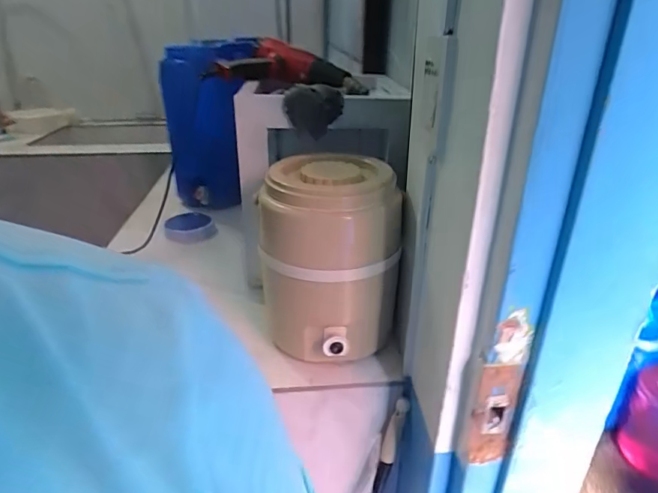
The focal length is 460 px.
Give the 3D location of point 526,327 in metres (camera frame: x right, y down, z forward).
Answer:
(0.193, 0.079, 0.446)

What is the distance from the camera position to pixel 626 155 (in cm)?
35.5

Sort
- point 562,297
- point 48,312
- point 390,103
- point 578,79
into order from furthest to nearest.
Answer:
point 390,103 > point 562,297 > point 578,79 > point 48,312

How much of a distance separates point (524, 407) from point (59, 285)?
0.47m

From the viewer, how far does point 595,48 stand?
1.075 feet

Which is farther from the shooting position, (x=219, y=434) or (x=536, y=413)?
(x=536, y=413)

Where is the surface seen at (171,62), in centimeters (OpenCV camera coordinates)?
(-40.1, -46.9, 116.3)

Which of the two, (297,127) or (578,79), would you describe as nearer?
(578,79)

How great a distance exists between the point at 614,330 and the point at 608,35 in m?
0.28

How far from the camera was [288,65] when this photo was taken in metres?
0.98

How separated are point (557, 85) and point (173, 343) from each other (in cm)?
32.5

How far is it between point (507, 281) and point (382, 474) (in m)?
0.47

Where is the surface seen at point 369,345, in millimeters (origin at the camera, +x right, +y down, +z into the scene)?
(62, 150, 692)

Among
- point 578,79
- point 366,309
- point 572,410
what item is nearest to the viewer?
point 578,79

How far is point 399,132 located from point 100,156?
5.818 feet

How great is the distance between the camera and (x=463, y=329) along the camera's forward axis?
47.2 cm

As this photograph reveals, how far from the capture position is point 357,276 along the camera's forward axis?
0.61 meters

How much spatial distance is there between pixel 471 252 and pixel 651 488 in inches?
71.78

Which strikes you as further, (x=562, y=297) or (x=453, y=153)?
(x=453, y=153)

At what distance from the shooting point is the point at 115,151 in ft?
6.67

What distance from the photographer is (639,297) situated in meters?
0.43

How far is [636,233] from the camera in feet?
1.29

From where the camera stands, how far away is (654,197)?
0.37m
